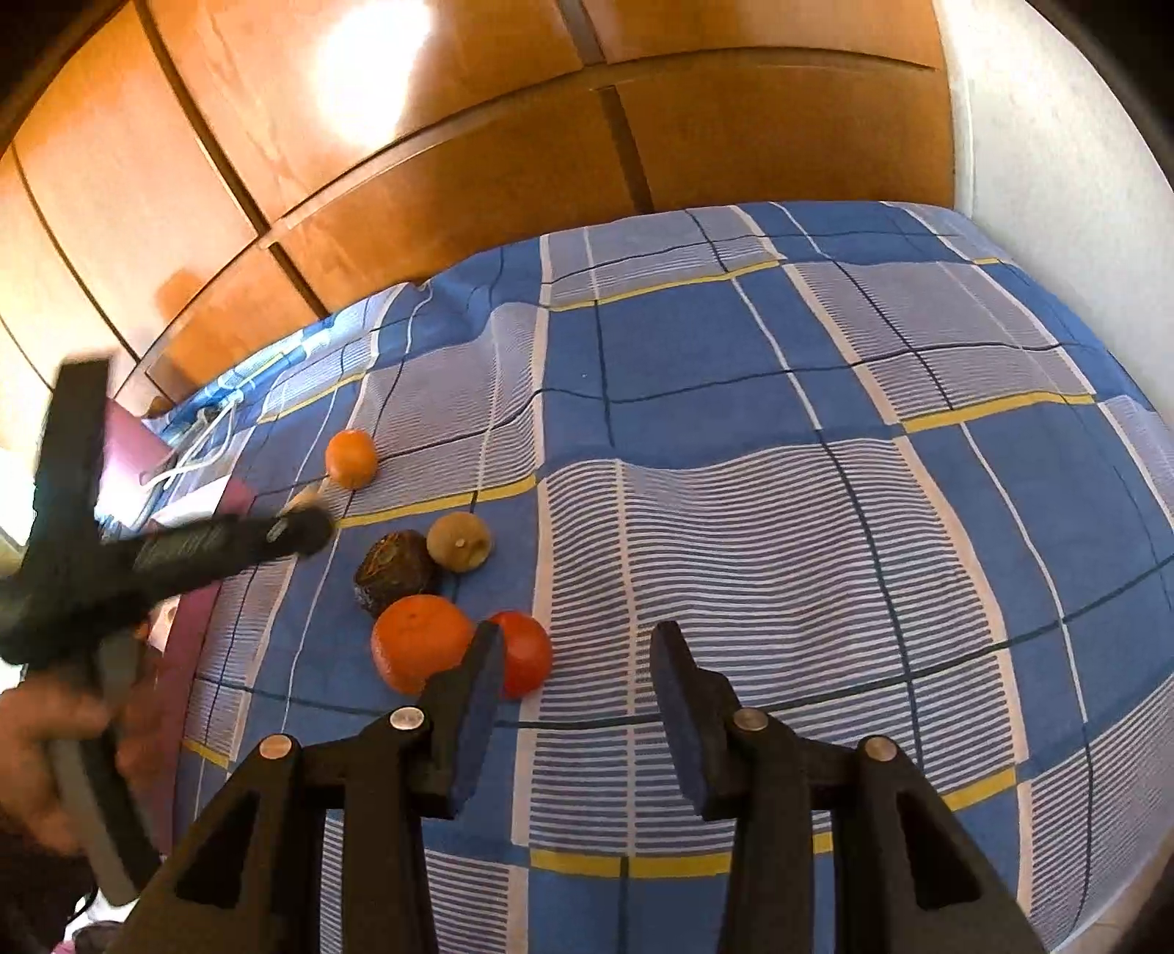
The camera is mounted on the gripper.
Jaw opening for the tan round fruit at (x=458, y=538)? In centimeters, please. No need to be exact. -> ~3 cm.
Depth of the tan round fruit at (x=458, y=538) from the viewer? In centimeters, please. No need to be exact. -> ~18 cm.
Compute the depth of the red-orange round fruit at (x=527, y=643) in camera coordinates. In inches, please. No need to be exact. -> ~5 in.
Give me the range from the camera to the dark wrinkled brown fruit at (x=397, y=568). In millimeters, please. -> ~177 mm.
